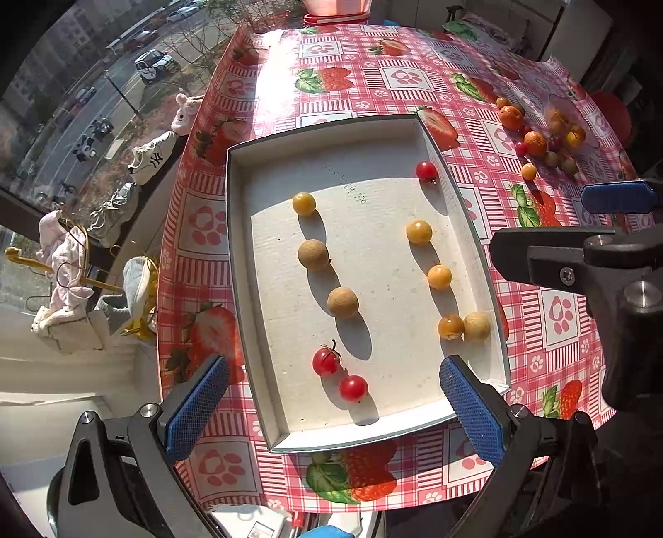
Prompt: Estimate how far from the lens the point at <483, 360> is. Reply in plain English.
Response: The point at <483, 360> is at a depth of 0.204 m.

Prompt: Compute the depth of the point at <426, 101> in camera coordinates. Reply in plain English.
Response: The photo places the point at <426, 101> at a depth of 0.273 m.

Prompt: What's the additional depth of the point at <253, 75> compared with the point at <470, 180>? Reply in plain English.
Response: Relative to the camera, the point at <253, 75> is deeper than the point at <470, 180> by 0.055 m.

